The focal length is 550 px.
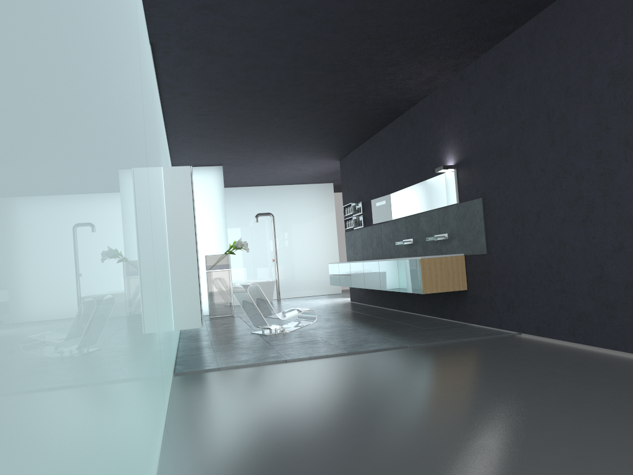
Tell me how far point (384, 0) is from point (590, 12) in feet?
6.83

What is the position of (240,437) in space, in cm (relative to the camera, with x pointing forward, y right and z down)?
(373, -52, 128)

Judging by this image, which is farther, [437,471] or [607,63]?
[607,63]

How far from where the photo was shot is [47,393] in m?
0.99

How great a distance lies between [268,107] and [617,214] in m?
5.75

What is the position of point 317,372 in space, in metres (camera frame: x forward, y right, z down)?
(5.75, 0.01, 1.29)

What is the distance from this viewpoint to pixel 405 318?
384 inches

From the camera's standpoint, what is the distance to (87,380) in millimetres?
1361

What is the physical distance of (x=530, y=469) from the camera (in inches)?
111

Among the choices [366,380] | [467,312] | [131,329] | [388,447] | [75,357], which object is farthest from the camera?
[467,312]

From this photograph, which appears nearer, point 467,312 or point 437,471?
point 437,471

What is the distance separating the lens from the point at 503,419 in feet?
12.1

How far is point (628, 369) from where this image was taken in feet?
15.8

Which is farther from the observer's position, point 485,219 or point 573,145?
point 485,219

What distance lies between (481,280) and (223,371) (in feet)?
13.1

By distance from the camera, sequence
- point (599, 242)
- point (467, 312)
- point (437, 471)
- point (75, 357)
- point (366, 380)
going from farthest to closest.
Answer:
point (467, 312), point (599, 242), point (366, 380), point (437, 471), point (75, 357)

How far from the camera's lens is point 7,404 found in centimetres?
78

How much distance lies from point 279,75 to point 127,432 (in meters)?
6.49

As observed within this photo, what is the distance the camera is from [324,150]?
1318cm

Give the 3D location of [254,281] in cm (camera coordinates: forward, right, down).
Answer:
(1767, -200, 104)

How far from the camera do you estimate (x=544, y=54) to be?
6.28 m

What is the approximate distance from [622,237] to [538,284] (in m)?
1.48

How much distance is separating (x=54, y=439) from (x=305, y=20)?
578 centimetres
